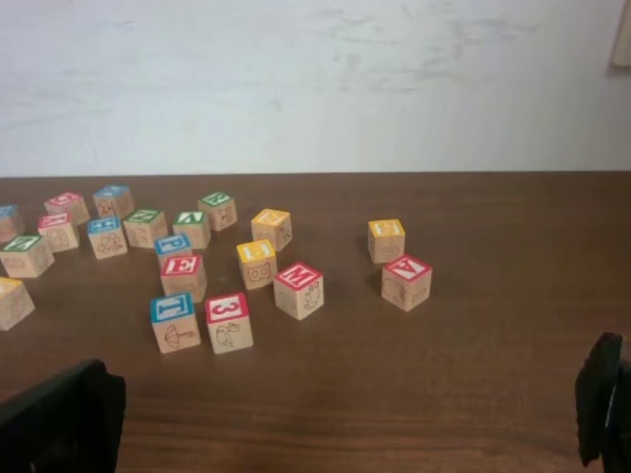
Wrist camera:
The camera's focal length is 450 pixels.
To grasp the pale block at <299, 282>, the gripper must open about 4.1 centimetres.
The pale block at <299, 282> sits 35.9 centimetres from the camera.
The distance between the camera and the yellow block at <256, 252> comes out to 39.9 centimetres.
